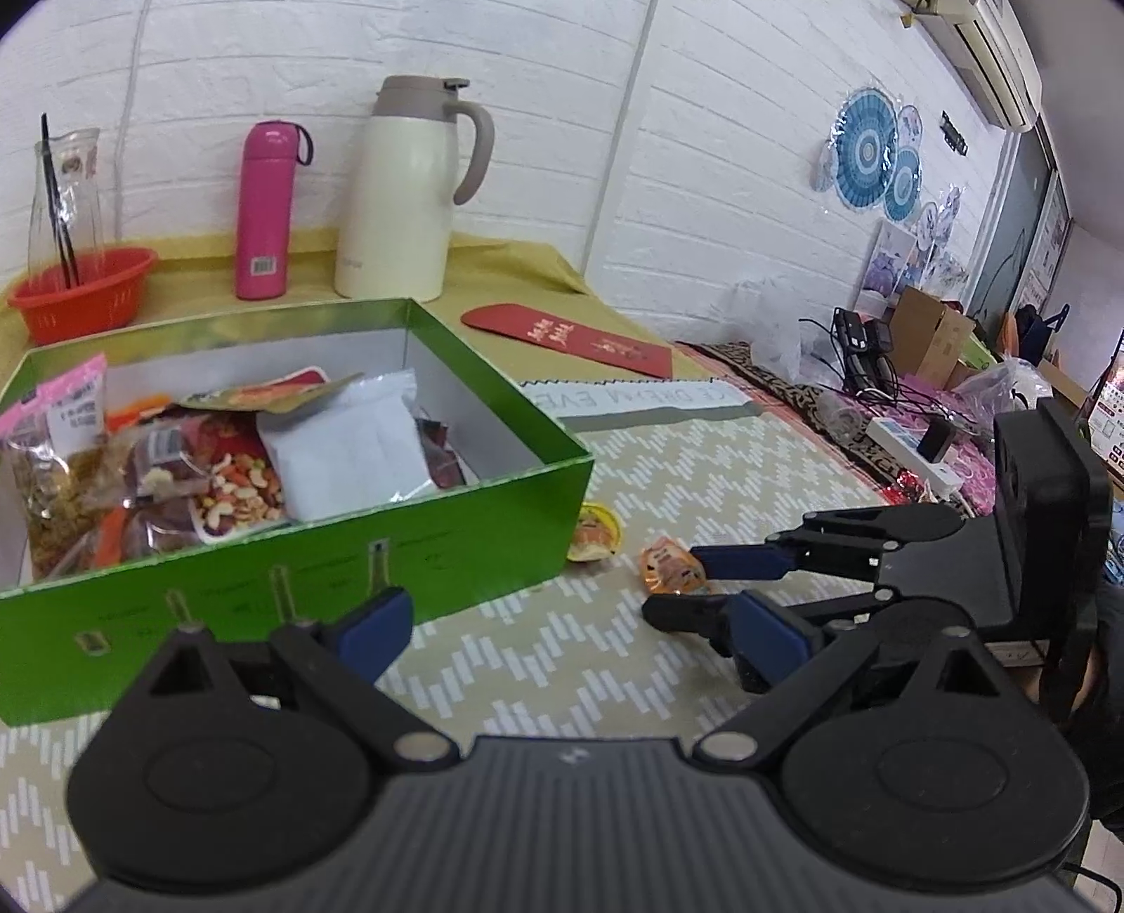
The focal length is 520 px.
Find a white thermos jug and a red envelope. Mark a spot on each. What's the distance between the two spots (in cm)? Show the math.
White thermos jug: at (395, 226), depth ≈ 48.4 cm
Red envelope: at (517, 322), depth ≈ 53.7 cm
Difference across the image ≈ 16.1 cm
Depth difference = 53.7 - 48.4 = 5.3 cm
Distance = sqrt(difference across the image^2 + depth difference^2) = sqrt(16.1^2 + 5.3^2) = 16.9 cm
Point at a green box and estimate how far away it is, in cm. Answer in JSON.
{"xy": [493, 537], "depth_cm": 19.8}
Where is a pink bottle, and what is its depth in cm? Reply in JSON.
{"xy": [271, 153], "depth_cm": 39.7}
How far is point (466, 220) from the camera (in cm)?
63.5
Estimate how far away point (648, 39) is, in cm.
57.0
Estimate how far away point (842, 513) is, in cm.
24.4
